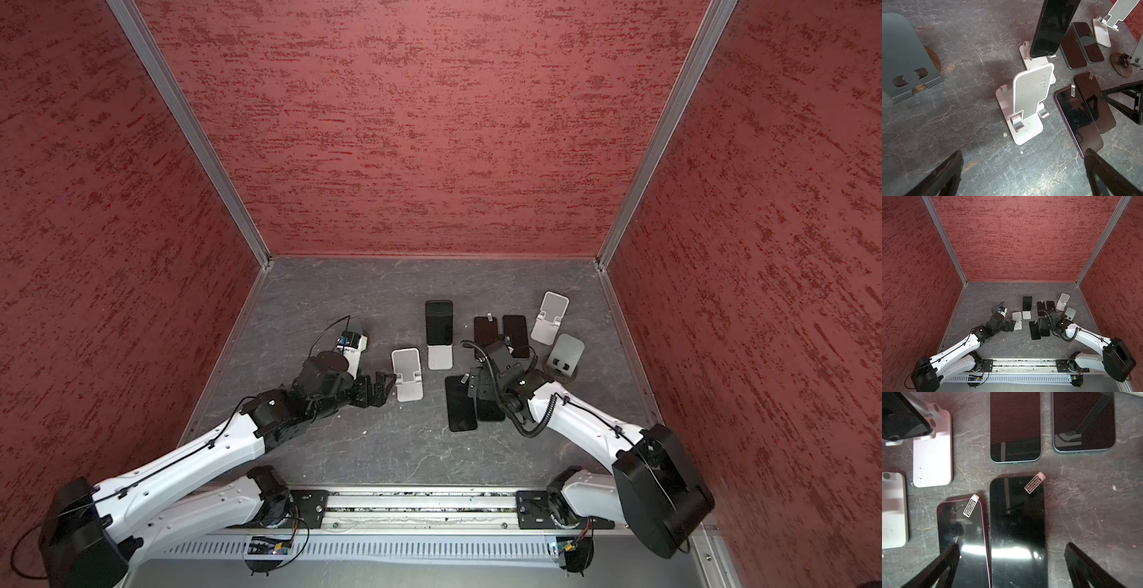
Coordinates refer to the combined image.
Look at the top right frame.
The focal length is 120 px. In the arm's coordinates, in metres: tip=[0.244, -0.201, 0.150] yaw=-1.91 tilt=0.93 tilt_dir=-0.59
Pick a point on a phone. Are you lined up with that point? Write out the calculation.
Phone: at (1056, 15)
Where the gripper would land if lowered vertically: (997, 150)
Offset right in the picture ≈ 0.068 m
Offset up in the picture ≈ 0.197 m
Picture right, in the arm's axes = (cos(yaw), sin(yaw)) = (cos(-1.91), sin(-1.91)) = (-0.333, -0.943)
Picture up, in the arm's axes = (-sin(yaw), cos(yaw)) = (0.943, -0.333)
Move = offset right × picture right + offset up × picture up = 0.068 × (-0.333, -0.943) + 0.197 × (0.943, -0.333) = (0.163, -0.130) m
Goal = tip + move = (0.244, -0.201) + (0.163, -0.130) = (0.407, -0.331) m
Distance to move = √(0.163² + (-0.130)²) = 0.208 m
Lined up (within 0.02 m)? 0.208 ≥ 0.02, so no
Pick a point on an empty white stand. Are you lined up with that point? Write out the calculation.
Empty white stand: at (1028, 102)
Where the gripper would land if lowered vertically: (997, 150)
Offset right in the picture ≈ 0.031 m
Offset up in the picture ≈ 0.063 m
Picture right, in the arm's axes = (cos(yaw), sin(yaw)) = (cos(-1.91), sin(-1.91)) = (-0.333, -0.943)
Picture up, in the arm's axes = (-sin(yaw), cos(yaw)) = (0.943, -0.333)
Move = offset right × picture right + offset up × picture up = 0.031 × (-0.333, -0.943) + 0.063 × (0.943, -0.333) = (0.049, -0.050) m
Goal = tip + move = (0.244, -0.201) + (0.049, -0.050) = (0.293, -0.251) m
Distance to move = √(0.049² + (-0.050)²) = 0.070 m
Lined up (within 0.02 m)? 0.070 ≥ 0.02, so no
